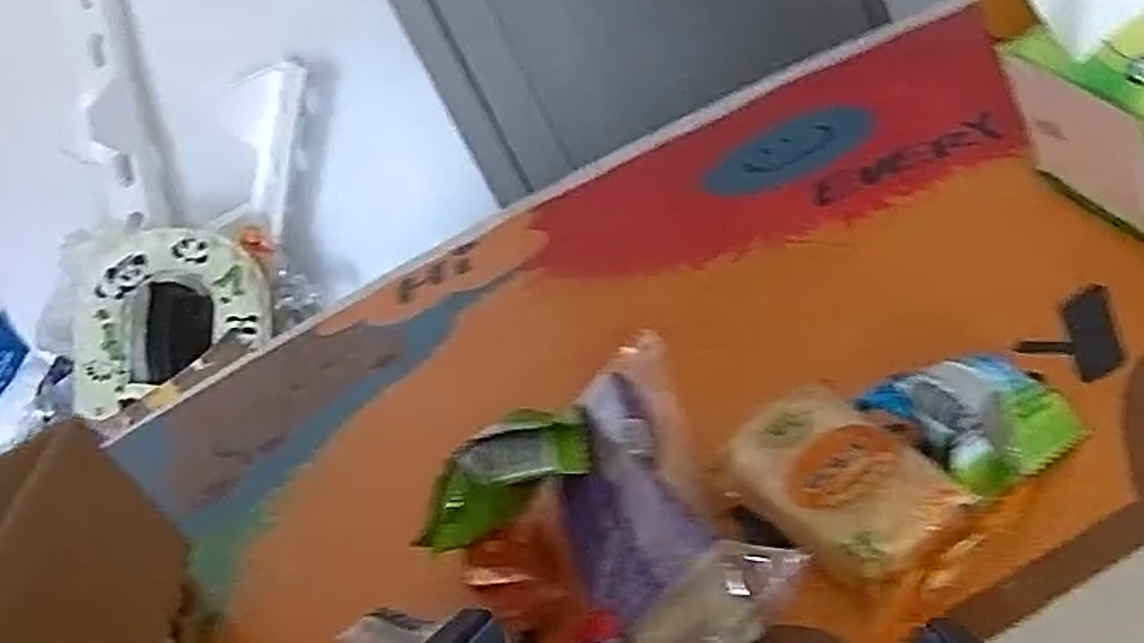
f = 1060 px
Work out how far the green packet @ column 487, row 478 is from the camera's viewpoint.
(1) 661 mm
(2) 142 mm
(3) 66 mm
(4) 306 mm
(4)
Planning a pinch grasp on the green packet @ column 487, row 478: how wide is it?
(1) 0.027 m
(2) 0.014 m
(1)
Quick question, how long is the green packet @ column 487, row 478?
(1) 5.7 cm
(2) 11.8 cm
(1)
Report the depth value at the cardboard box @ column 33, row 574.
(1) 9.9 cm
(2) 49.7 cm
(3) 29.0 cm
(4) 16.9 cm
(3)
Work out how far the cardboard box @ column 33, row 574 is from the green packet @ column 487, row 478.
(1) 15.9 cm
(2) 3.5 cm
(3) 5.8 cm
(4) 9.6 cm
(1)
